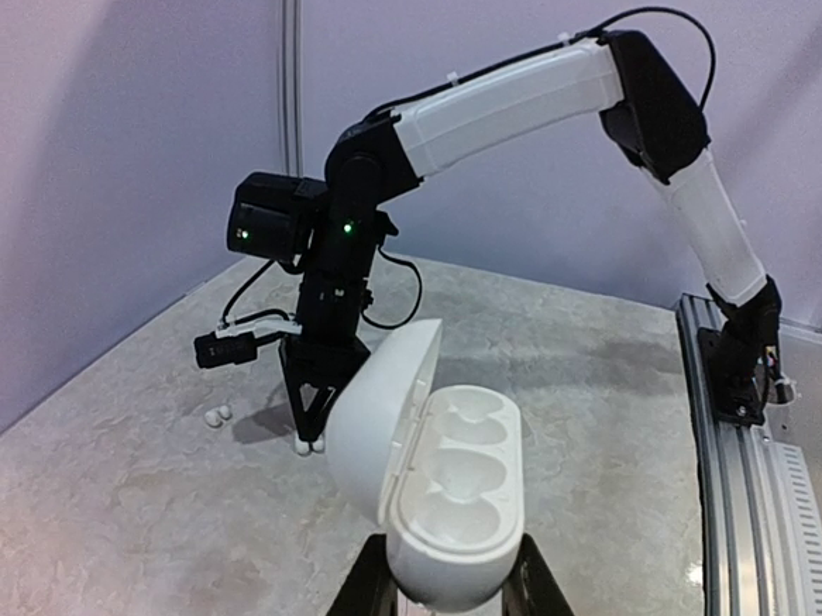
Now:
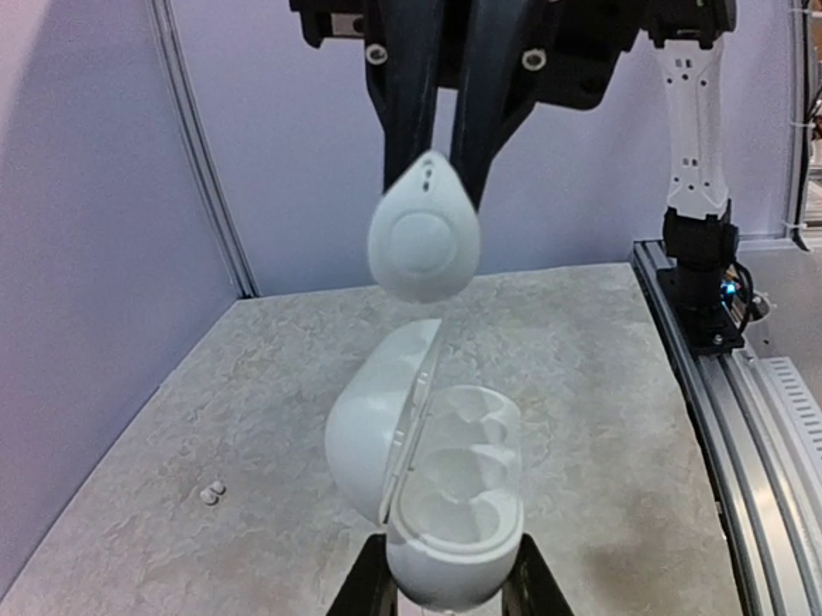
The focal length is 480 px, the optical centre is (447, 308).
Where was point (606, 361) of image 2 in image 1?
[633, 400]
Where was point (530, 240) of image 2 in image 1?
[587, 261]
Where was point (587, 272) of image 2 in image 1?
[632, 309]
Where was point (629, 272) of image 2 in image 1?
[672, 321]
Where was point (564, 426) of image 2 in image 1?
[580, 450]
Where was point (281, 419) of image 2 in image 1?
hidden
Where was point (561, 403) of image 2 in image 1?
[582, 427]
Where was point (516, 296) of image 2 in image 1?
[561, 311]
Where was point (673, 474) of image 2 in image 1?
[670, 525]
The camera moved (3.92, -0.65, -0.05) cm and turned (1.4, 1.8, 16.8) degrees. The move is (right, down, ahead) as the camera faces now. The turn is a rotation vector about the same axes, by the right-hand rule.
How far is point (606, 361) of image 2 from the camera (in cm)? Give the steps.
Match in image 1: (633, 400)
Lens distortion: too large to triangulate
Depth by eye ≈ 51.7 cm
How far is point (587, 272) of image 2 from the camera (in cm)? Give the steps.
Match in image 1: (632, 309)
Lens distortion: too large to triangulate
Depth by eye ≈ 70.2 cm
